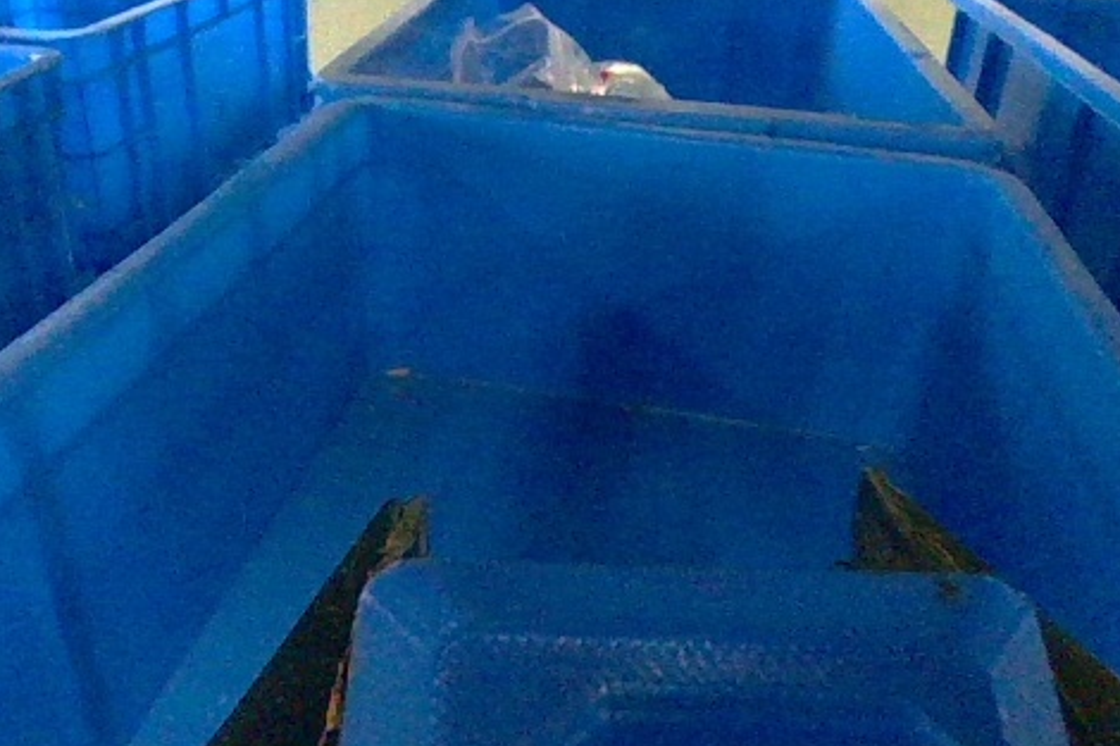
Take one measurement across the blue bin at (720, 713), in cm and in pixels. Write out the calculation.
True span ≈ 4.6 cm
Edges: (346, 713), (1059, 713)
Span in pixels = 1059 − 346 = 713 px
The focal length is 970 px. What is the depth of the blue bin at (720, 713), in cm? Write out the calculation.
Distance from the camera = focal length × true span / span in pixels = 970 × 4.6 / 713 = 6.3 cm
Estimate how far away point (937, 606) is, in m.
0.069
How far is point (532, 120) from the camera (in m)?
0.463
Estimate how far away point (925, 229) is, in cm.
43.8
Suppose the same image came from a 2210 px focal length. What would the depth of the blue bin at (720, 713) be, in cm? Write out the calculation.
Distance from the camera = focal length × true span / span in pixels = 2210 × 4.6 / 713 = 14.3 cm
